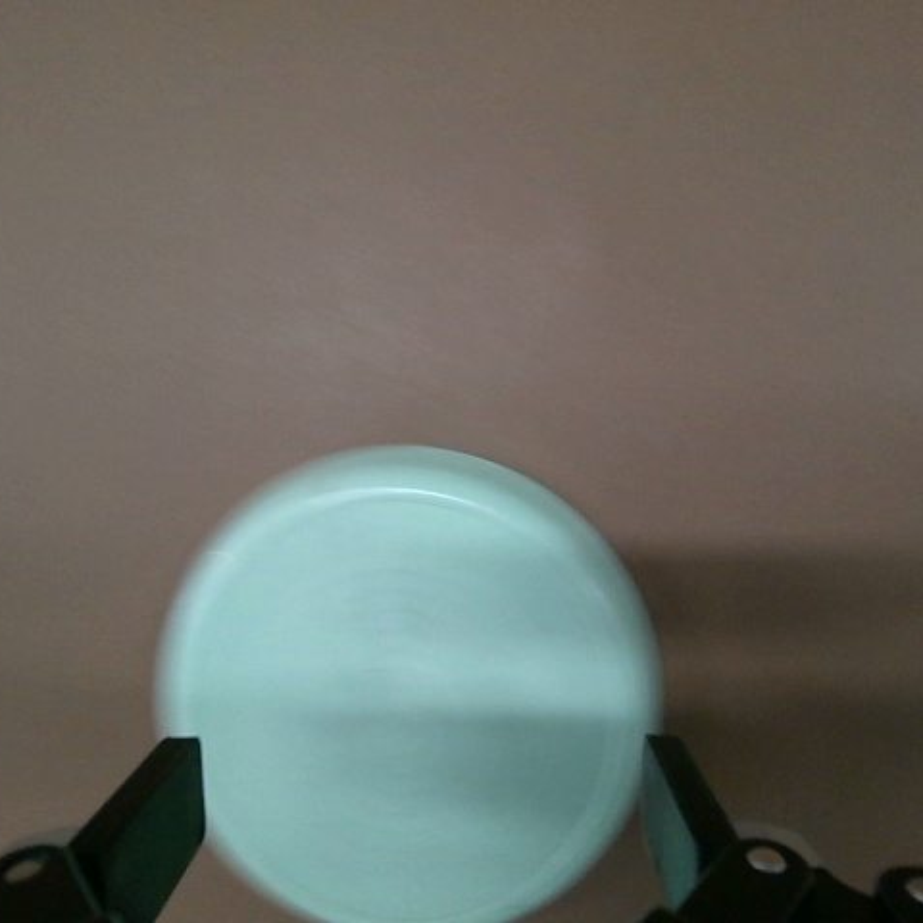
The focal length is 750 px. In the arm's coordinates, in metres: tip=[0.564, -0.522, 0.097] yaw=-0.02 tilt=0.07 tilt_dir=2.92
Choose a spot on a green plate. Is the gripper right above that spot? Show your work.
Green plate: at (410, 664)
Spot straight below the gripper: (456, 637)
Gap right in the picture ~ -0.016 m
Gap up in the picture ~ -0.008 m
Picture right, in the arm's axes = (cos(yaw), sin(yaw)) = (cos(-0.02), sin(-0.02)) = (1.000, -0.020)
Picture up, in the arm's axes = (-sin(yaw), cos(yaw)) = (0.020, 1.000)
Move = gap right * picture right + gap up * picture up = -0.016 * (1.000, -0.020) + (-0.008) * (0.020, 1.000) = (-0.016, -0.008) m
Target = tip + move = (0.564, -0.522) + (-0.016, -0.008) = (0.548, -0.530) m
Length of the move = sqrt((-0.016)**2 + (-0.008)**2) = 0.018 m
Lined up (within 0.02 m)? 0.018 < 0.02, so yes
